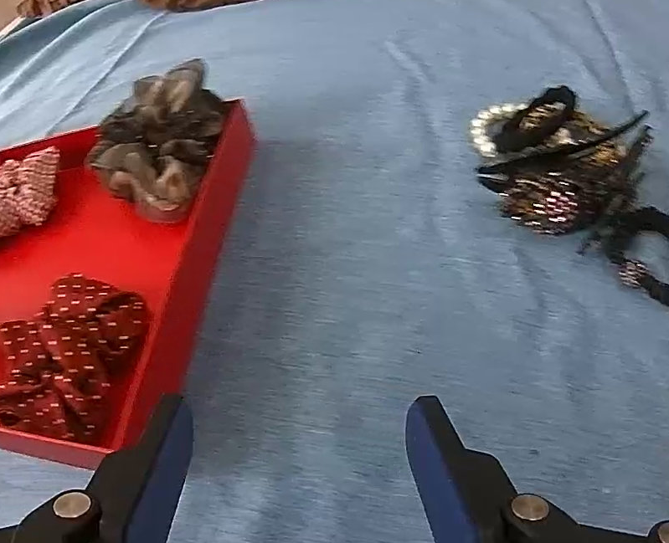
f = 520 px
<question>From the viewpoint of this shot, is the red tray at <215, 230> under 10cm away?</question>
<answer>Nope.</answer>
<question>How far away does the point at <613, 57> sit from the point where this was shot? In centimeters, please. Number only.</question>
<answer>33</answer>
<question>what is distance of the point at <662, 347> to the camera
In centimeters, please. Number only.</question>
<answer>20</answer>
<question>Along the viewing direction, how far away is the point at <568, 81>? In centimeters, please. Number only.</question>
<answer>32</answer>
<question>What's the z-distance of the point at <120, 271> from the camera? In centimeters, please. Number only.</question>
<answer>29</answer>
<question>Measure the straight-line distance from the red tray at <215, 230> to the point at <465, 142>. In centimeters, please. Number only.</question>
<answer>16</answer>
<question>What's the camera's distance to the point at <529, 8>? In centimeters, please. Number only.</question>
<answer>40</answer>
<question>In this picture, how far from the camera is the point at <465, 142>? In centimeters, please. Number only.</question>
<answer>31</answer>
